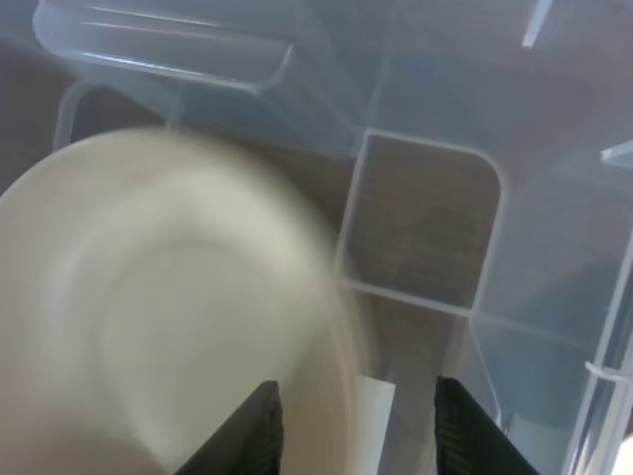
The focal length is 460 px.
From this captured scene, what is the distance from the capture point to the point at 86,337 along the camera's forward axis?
0.233 metres

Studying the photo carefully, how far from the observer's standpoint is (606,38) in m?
0.195

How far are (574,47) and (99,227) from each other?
0.759 feet

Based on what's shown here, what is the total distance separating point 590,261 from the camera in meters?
0.199

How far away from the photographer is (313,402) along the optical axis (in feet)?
0.623

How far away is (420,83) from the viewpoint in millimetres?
214

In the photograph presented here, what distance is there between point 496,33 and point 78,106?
231 millimetres

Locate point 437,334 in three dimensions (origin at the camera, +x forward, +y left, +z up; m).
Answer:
(0.215, -0.058, -0.047)

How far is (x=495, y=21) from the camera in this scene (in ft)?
0.680

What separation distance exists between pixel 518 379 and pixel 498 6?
0.175 m

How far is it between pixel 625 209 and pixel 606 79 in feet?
0.193

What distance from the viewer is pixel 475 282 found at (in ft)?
0.696

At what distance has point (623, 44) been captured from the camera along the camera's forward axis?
19.3cm

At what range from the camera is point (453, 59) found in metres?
0.212

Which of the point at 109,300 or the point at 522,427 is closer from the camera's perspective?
the point at 522,427

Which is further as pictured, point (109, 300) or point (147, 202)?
point (109, 300)

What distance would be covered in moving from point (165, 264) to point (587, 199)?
0.646ft

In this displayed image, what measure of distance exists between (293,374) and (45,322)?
12.4 cm

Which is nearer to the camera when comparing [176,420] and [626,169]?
[626,169]

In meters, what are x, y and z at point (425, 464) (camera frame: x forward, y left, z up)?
(0.219, -0.053, -0.111)

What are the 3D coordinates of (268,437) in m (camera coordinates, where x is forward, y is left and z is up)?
(0.083, 0.008, -0.036)
